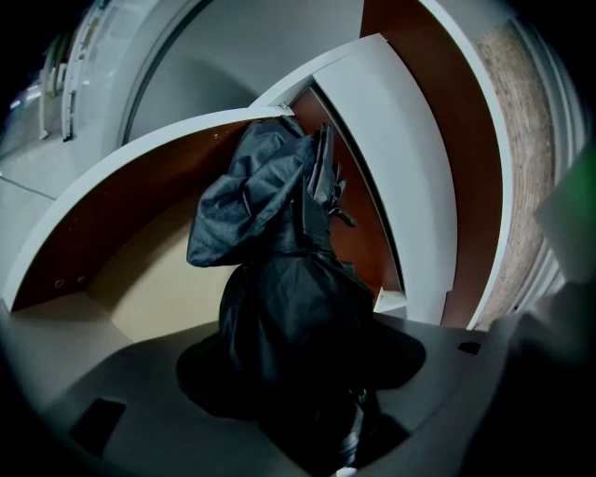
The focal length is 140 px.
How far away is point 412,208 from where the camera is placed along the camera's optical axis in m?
0.114

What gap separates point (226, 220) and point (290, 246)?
0.055 meters

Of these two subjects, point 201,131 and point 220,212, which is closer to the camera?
point 201,131

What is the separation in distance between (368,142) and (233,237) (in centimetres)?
13.7

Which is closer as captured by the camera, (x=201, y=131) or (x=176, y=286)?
(x=201, y=131)

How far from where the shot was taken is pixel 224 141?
94 millimetres

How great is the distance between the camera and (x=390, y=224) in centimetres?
13.1

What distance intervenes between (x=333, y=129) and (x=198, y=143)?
0.358 ft

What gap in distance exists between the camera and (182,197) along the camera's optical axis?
122mm

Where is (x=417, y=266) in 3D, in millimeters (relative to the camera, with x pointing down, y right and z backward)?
(33, 146, -143)

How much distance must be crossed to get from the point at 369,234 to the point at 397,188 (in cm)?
6.8

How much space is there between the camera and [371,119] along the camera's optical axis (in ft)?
0.288

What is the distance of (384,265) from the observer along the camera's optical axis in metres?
0.183

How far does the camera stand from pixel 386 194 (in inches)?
4.60

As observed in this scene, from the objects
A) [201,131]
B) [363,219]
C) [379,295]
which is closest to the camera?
[201,131]

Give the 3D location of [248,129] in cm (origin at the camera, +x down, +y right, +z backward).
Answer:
(-11.1, -5.2, -11.5)

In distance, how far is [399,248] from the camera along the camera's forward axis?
0.457ft

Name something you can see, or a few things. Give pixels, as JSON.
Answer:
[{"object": "umbrella", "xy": [290, 306]}]
